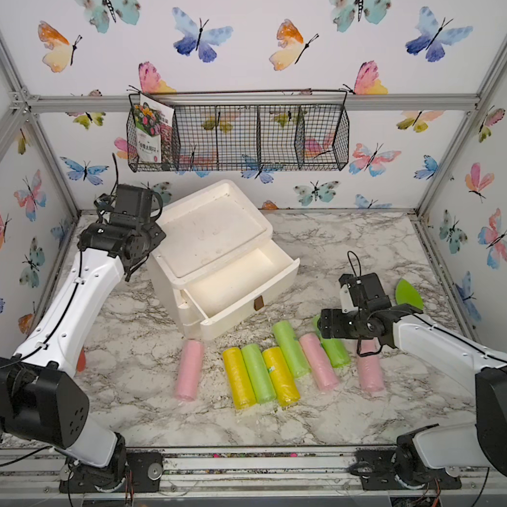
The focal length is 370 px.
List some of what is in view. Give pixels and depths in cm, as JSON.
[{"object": "white drawer cabinet", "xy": [217, 254], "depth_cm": 81.2}]
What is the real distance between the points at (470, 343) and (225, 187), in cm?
60.2
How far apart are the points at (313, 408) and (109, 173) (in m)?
0.888
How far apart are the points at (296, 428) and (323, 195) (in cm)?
73.1
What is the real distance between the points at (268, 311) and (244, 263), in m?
0.188
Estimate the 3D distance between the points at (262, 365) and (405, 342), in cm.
35.3
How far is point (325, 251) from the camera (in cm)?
113.1
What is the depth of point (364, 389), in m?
0.848
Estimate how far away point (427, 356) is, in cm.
57.2
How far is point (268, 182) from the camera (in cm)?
119.0
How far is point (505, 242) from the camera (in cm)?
89.3
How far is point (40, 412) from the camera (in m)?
0.423
